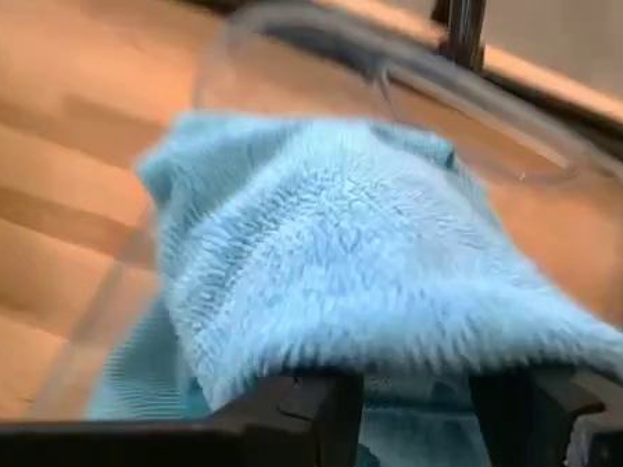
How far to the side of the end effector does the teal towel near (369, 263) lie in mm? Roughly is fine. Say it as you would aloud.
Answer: Twelve millimetres to the left.
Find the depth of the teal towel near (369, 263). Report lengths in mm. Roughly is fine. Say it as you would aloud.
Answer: Ninety-two millimetres.
